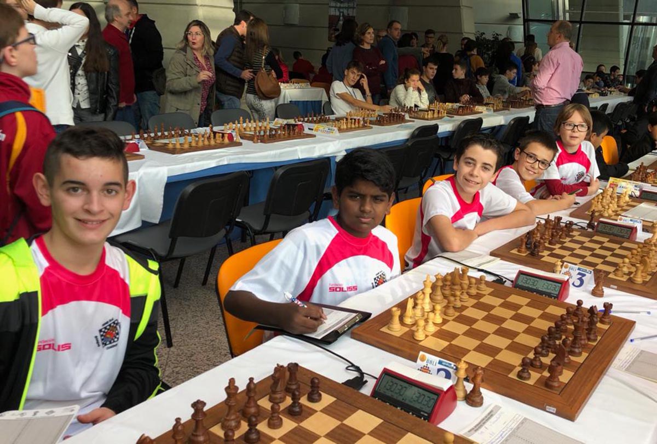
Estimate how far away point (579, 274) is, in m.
2.195
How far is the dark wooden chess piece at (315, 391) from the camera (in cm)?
129.9
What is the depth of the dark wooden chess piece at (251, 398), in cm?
122.3
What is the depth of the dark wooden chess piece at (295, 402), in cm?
125.2
